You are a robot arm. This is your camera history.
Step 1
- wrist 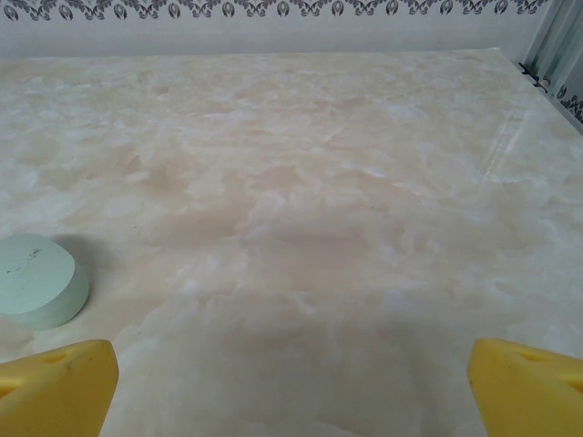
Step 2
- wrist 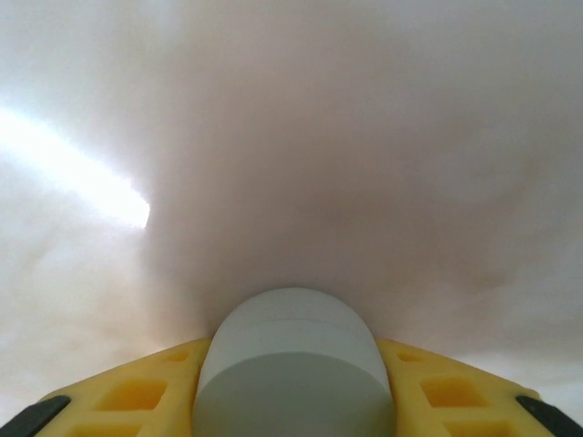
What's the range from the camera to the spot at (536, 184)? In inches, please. Estimated at 2.8in.
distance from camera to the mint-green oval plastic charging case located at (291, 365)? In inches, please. It's about 2.4in away.
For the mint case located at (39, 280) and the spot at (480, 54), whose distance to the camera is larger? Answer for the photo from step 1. the spot at (480, 54)
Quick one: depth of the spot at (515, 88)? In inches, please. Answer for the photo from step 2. It's 2.4in away.
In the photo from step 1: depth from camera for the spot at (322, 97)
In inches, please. 13.4in.
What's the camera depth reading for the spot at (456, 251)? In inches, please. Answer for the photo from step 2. Maybe 3.1in.
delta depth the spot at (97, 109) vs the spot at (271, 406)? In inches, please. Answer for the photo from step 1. It's 6.8in farther away.
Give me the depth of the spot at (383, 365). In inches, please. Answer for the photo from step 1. The depth is 6.7in.
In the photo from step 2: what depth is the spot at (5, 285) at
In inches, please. The spot at (5, 285) sits about 3.2in away.
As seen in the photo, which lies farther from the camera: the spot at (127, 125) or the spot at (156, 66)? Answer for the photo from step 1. My answer is the spot at (156, 66).
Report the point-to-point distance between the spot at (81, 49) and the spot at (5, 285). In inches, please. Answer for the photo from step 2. About 2.3in, straight-line.
